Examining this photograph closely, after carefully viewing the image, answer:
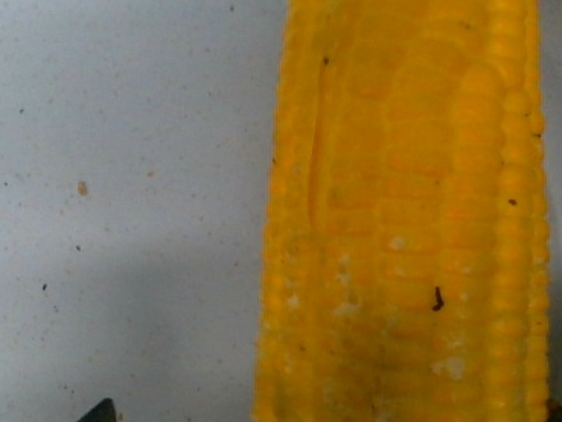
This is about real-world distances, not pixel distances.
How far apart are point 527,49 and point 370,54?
24mm

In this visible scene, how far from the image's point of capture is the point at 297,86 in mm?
97

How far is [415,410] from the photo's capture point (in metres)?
0.082

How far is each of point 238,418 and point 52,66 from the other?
0.281 feet

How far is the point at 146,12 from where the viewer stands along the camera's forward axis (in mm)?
133

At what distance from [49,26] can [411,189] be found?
0.296 feet

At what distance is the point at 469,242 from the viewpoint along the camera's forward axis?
0.085 m

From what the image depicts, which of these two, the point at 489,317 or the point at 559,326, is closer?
the point at 489,317

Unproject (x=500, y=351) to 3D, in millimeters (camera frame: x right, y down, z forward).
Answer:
(31, 20, 85)

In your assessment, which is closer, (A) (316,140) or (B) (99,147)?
(A) (316,140)

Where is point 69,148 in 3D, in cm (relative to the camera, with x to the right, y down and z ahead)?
(-4.6, -1.3, 13.1)

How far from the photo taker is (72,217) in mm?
130

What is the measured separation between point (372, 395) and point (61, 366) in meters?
0.076

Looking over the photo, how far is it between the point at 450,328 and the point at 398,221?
0.054 feet

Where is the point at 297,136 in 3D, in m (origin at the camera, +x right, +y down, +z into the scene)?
(0.002, -0.011, 0.095)

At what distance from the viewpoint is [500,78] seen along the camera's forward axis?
0.293 feet

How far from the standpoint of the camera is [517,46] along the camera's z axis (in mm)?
91

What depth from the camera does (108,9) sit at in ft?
0.436

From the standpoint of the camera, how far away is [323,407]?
0.282ft

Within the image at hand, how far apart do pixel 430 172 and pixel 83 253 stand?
0.258 ft
